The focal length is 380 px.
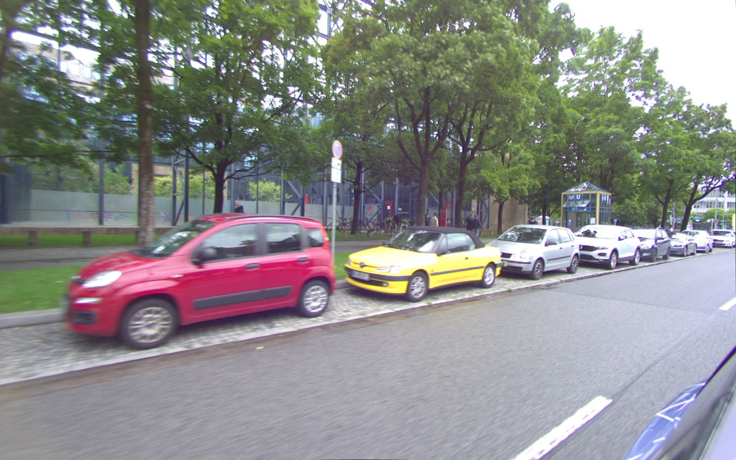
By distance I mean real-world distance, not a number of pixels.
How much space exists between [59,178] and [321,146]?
18.2 m

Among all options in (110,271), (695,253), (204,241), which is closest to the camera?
(110,271)

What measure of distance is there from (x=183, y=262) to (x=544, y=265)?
936 centimetres

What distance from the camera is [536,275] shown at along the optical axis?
34.2 ft

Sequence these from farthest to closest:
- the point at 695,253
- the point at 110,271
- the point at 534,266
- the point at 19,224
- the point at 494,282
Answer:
the point at 695,253 → the point at 19,224 → the point at 534,266 → the point at 494,282 → the point at 110,271

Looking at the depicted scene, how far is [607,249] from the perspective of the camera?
44.0 feet

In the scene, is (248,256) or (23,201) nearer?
(248,256)

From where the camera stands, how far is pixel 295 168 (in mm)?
20710

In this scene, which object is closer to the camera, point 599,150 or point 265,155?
point 265,155

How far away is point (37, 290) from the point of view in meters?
6.03

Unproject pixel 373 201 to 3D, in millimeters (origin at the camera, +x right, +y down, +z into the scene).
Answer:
(985, -2303, 37383)

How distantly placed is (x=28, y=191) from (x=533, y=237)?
24.4m

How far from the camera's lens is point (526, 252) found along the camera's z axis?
34.1 feet

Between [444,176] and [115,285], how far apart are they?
73.4 ft

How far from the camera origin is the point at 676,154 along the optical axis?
27640 millimetres

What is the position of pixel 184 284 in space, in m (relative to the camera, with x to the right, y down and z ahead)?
(-2.15, 0.68, 4.58)

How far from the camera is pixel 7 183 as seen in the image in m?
19.2

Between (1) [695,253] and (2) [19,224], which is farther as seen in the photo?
(1) [695,253]

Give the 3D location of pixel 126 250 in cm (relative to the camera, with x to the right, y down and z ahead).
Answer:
(-318, 32, 512)

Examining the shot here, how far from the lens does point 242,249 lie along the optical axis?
585cm

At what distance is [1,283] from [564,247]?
1318 centimetres

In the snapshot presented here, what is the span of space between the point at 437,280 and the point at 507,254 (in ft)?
12.0

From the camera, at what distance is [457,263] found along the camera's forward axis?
26.3ft
